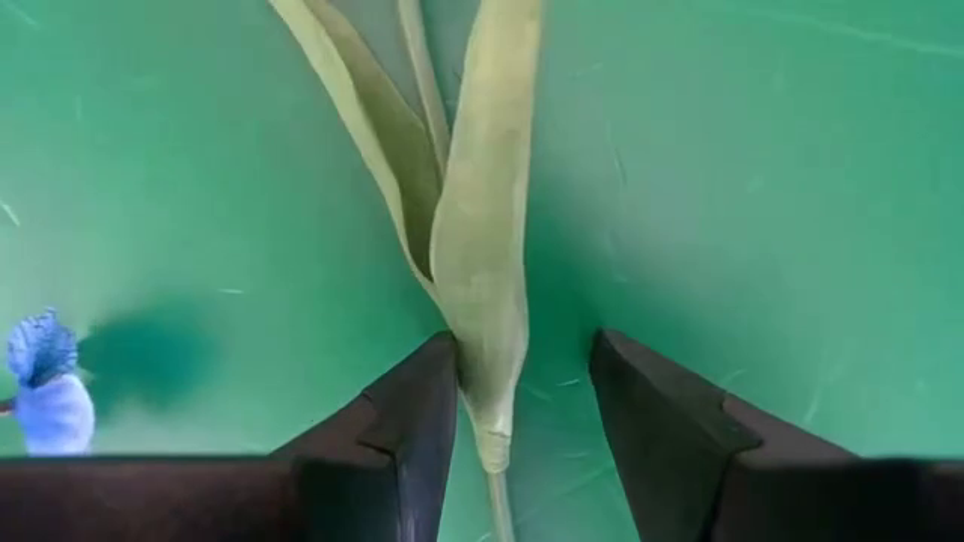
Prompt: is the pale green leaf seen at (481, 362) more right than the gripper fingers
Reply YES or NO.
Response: NO

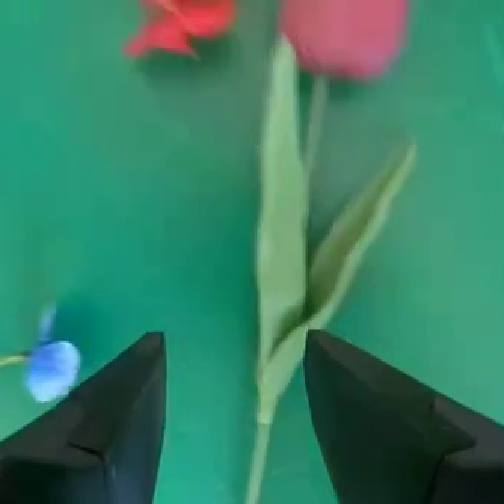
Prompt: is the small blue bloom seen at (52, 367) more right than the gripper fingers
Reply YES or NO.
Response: NO

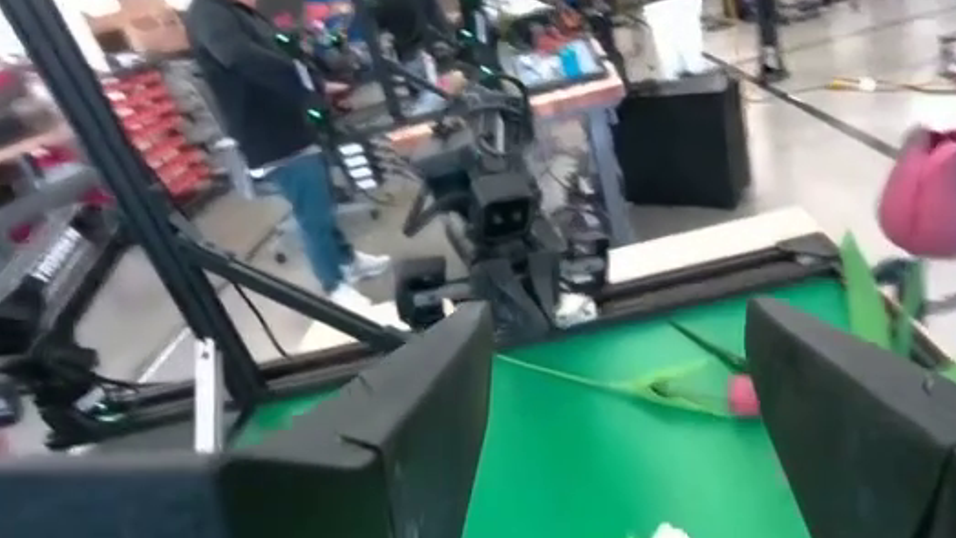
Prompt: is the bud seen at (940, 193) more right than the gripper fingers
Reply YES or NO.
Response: YES

